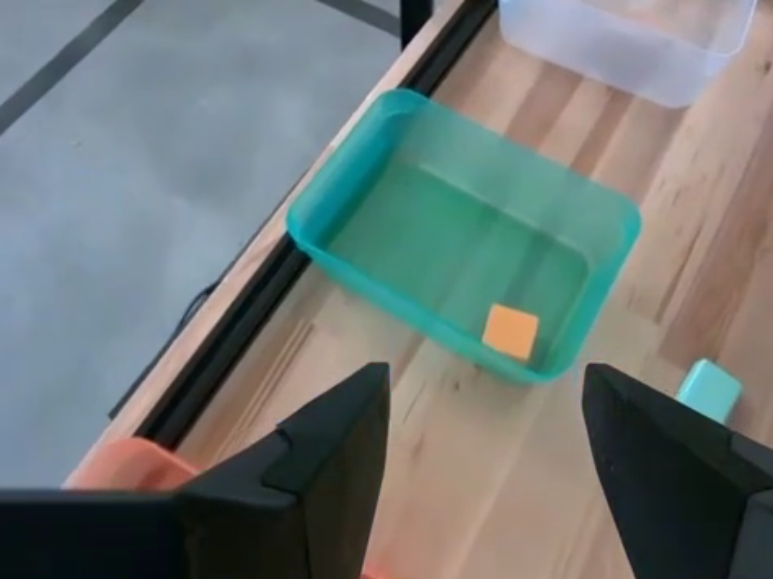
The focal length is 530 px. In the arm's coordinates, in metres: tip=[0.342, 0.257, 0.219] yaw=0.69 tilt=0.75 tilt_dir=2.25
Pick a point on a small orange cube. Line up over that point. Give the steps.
Small orange cube: pixel (511, 331)
Spot straight below the gripper: (462, 476)
Error right in the image ~ 0.030 m
Error up in the image ~ 0.082 m
Image right, in the arm's axes = (cos(yaw), sin(yaw)) = (cos(0.69), sin(0.69)) = (0.771, 0.637)
Image up, in the arm's axes = (-sin(yaw), cos(yaw)) = (-0.637, 0.771)
Move = error right * image right + error up * image up = 0.030 * (0.771, 0.637) + 0.082 * (-0.637, 0.771) = (-0.029, 0.082) m
Target = tip + move = (0.342, 0.257) + (-0.029, 0.082) = (0.313, 0.339) m
Distance to move = sqrt((-0.029)**2 + 0.082**2) = 0.087 m
Already lined up (within 0.02 m)? 0.087 >= 0.02, so no
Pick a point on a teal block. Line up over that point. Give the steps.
Teal block: pixel (710, 390)
Spot straight below the gripper: (462, 476)
Error right in the image ~ 0.156 m
Error up in the image ~ 0.049 m
Image right, in the arm's axes = (cos(yaw), sin(yaw)) = (cos(0.69), sin(0.69)) = (0.771, 0.637)
Image up, in the arm's axes = (-sin(yaw), cos(yaw)) = (-0.637, 0.771)
Move = error right * image right + error up * image up = 0.156 * (0.771, 0.637) + 0.049 * (-0.637, 0.771) = (0.089, 0.137) m
Target = tip + move = (0.342, 0.257) + (0.089, 0.137) = (0.431, 0.394) m
Distance to move = sqrt(0.089**2 + 0.137**2) = 0.163 m
Already lined up (within 0.02 m)? 0.163 >= 0.02, so no
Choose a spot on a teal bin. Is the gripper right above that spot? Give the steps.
Teal bin: pixel (446, 220)
Spot straight below the gripper: (462, 476)
Error right in the image ~ -0.010 m
Error up in the image ~ 0.174 m
Image right, in the arm's axes = (cos(yaw), sin(yaw)) = (cos(0.69), sin(0.69)) = (0.771, 0.637)
Image up, in the arm's axes = (-sin(yaw), cos(yaw)) = (-0.637, 0.771)
Move = error right * image right + error up * image up = -0.010 * (0.771, 0.637) + 0.174 * (-0.637, 0.771) = (-0.119, 0.128) m
Target = tip + move = (0.342, 0.257) + (-0.119, 0.128) = (0.223, 0.385) m
Distance to move = sqrt((-0.119)**2 + 0.128**2) = 0.175 m
Lined up (within 0.02 m)? 0.175 >= 0.02, so no
